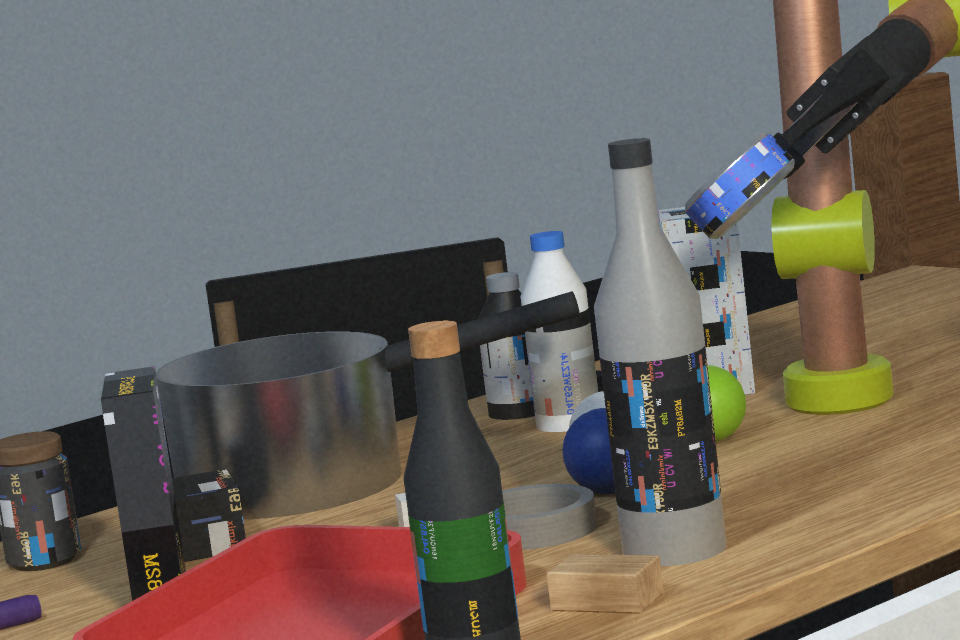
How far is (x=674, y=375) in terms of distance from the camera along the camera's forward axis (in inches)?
65.88

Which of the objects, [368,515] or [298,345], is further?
[298,345]

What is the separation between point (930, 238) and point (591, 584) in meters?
1.76

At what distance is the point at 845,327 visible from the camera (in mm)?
2077

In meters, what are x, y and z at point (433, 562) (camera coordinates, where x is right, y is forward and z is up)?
(-0.029, 1.465, -0.149)

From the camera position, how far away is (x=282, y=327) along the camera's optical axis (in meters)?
3.30

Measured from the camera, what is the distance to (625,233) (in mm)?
1679

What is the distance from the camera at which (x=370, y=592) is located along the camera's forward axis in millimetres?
1714

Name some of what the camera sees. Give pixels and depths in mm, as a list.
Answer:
- bottle (656,380): 1672 mm

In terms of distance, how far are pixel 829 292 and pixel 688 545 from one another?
44.5 centimetres

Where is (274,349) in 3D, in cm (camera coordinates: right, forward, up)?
(-18.4, 213.6, -2.6)

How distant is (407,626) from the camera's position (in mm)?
1539

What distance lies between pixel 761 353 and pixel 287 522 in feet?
2.01

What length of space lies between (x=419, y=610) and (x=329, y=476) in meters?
0.43

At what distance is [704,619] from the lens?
158.2 centimetres

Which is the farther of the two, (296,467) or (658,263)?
(296,467)

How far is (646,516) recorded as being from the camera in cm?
169.6

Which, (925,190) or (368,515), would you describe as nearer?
(368,515)
